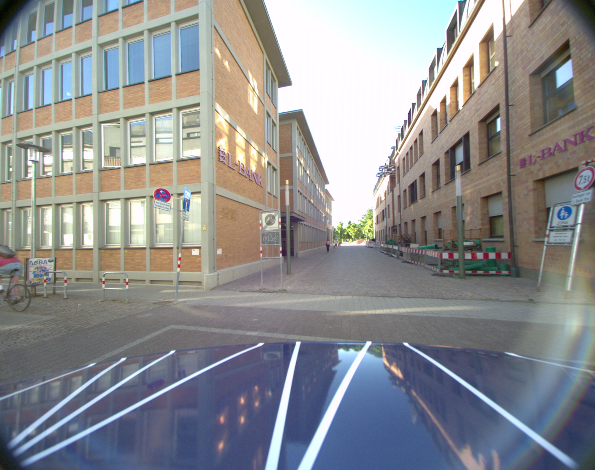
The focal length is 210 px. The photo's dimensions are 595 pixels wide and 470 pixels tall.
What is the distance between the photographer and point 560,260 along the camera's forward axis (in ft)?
21.1

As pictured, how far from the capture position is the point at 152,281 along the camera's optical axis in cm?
776

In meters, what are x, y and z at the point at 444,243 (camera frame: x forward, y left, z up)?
(10.11, -7.04, -0.31)

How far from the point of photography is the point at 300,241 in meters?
21.2

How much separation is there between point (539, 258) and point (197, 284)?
11735 mm

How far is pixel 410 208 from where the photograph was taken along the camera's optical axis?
73.1ft

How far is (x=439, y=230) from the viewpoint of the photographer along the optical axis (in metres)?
15.9

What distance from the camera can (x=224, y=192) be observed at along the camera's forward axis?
8.37m

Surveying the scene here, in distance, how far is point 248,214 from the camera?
10.4 meters

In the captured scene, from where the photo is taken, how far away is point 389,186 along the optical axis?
3324 cm

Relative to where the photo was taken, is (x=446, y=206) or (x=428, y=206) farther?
(x=428, y=206)

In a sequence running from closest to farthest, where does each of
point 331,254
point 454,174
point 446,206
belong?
point 454,174 → point 446,206 → point 331,254

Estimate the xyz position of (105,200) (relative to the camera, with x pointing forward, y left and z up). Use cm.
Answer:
(835, 771, 147)

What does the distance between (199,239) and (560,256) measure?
11511 mm

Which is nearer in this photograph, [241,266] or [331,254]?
[241,266]

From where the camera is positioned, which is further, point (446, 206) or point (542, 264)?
point (446, 206)

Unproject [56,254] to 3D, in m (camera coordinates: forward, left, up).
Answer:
(9.01, 10.43, -0.72)

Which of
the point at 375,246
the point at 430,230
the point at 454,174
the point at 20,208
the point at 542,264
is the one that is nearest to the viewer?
the point at 542,264

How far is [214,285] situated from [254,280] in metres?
2.20

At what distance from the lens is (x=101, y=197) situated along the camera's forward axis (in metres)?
8.38

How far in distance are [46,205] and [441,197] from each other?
21753 mm

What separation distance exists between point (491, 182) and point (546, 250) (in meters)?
4.86

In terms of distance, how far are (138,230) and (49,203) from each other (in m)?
4.85
